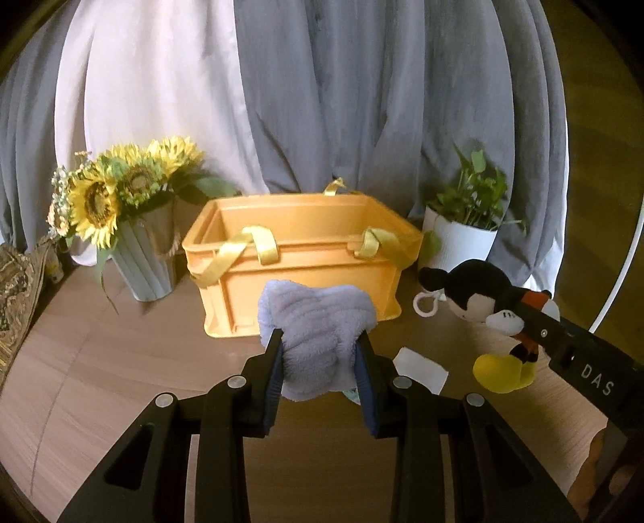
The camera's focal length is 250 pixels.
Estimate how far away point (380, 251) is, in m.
0.283
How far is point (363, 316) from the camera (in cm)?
11.7
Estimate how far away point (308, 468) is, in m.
0.183
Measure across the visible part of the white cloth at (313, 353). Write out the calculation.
True span ≈ 5.6 cm
Endpoints: (310, 399), (319, 288)
Apparent span = √((319 − 310)² + (399 − 288)²) = 111 px
